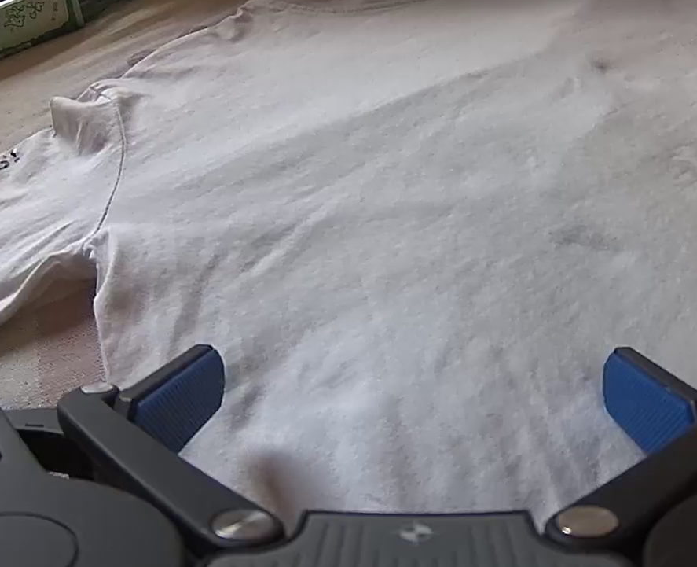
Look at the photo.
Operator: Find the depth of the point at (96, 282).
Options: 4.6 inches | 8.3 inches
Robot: 8.3 inches
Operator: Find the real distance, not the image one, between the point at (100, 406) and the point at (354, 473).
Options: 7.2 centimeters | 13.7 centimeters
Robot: 7.2 centimeters
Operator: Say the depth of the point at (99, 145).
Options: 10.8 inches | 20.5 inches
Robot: 10.8 inches
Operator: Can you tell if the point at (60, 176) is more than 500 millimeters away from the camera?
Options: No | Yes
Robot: No
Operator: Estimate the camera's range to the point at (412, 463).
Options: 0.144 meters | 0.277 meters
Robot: 0.144 meters
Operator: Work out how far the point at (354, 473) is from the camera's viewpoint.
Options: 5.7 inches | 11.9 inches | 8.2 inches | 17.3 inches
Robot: 5.7 inches
